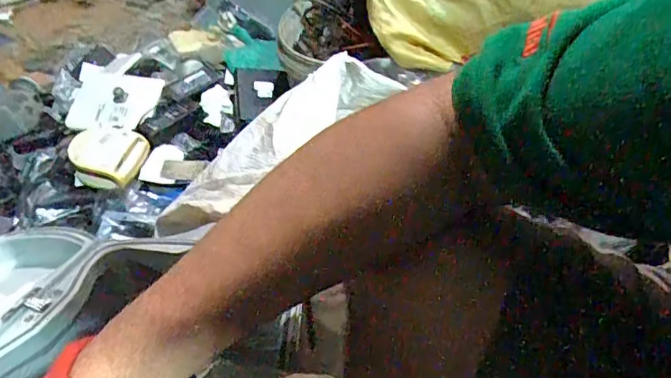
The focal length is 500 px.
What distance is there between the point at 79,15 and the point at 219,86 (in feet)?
3.263

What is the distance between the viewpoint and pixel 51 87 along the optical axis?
4.301 ft

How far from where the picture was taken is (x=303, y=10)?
1.070 metres

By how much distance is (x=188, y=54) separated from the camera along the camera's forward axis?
1241 millimetres

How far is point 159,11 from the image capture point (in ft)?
6.420

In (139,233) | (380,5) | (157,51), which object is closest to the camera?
(380,5)

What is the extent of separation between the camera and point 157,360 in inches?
10.29

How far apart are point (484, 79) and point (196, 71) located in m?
1.038

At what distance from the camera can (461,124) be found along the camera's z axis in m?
0.284

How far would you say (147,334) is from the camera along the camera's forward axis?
0.265m

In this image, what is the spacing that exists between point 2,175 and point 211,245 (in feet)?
3.719

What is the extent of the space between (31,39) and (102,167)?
1040 mm

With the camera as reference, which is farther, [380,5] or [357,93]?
[380,5]

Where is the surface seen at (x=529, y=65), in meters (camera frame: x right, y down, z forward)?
(0.101, -0.064, 0.261)

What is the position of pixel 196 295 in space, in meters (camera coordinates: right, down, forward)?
(-0.076, 0.058, 0.275)

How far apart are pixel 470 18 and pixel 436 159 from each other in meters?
0.620

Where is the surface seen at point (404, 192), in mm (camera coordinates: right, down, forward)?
(45, 2, 327)

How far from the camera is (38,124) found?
120.0 cm

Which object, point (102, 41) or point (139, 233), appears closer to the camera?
point (139, 233)

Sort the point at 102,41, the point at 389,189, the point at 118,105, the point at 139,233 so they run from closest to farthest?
the point at 389,189, the point at 139,233, the point at 118,105, the point at 102,41

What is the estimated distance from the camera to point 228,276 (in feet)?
0.917

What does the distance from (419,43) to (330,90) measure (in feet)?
0.741

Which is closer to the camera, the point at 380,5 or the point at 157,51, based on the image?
the point at 380,5
